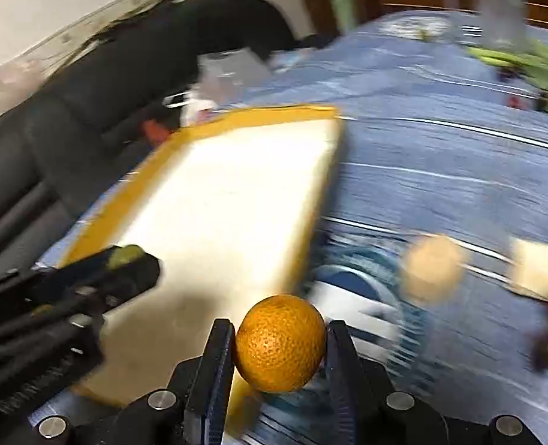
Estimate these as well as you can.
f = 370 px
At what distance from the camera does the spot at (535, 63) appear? It's about 0.357 metres away.
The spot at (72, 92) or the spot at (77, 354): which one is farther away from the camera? I'd go with the spot at (72, 92).
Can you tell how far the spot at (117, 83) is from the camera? Close to 0.982 metres.
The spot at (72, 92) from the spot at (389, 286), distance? Around 1.045 metres, point to point.
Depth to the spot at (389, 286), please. Close to 0.222 metres.
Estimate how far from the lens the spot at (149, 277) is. The spot at (149, 277) sits about 0.180 metres away.
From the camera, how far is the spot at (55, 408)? Roughly 0.206 metres.
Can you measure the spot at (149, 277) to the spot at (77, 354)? Roughly 0.076 metres in a straight line.
